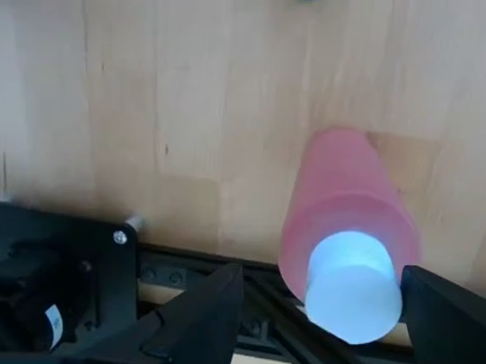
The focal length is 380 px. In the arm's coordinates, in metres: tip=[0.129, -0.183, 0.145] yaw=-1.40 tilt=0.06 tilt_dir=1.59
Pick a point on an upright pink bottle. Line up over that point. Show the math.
Upright pink bottle: at (347, 229)
Going straight down, the gripper lands at: (320, 280)
Error right in the image ≈ 0.009 m
Error up in the image ≈ 0.010 m
Image right, in the arm's axes = (cos(yaw), sin(yaw)) = (cos(-1.40), sin(-1.40)) = (0.170, -0.985)
Image up, in the arm's axes = (-sin(yaw), cos(yaw)) = (0.985, 0.170)
Move = error right × image right + error up × image up = 0.009 × (0.170, -0.985) + 0.010 × (0.985, 0.170) = (0.011, -0.007) m
Target = tip + move = (0.129, -0.183) + (0.011, -0.007) = (0.140, -0.190) m
Distance to move = √(0.011² + (-0.007)²) = 0.013 m
Lined up already (within 0.02 m)? 0.013 < 0.02, so yes
